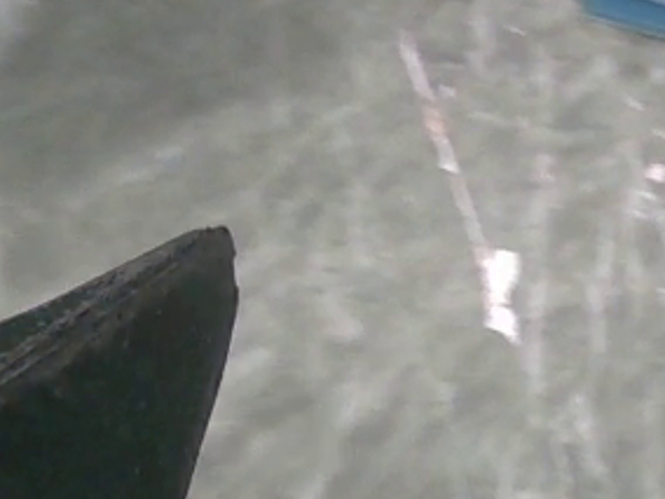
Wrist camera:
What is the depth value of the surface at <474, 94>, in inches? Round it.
14 inches.
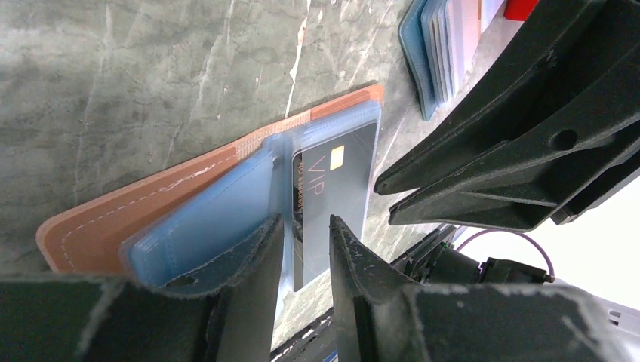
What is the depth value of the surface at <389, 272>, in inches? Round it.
3 inches.
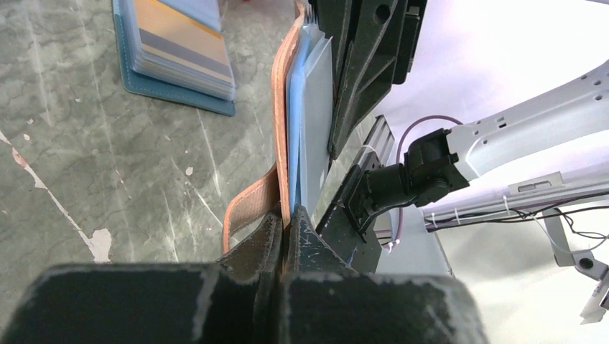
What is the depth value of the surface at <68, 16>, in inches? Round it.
8 inches.
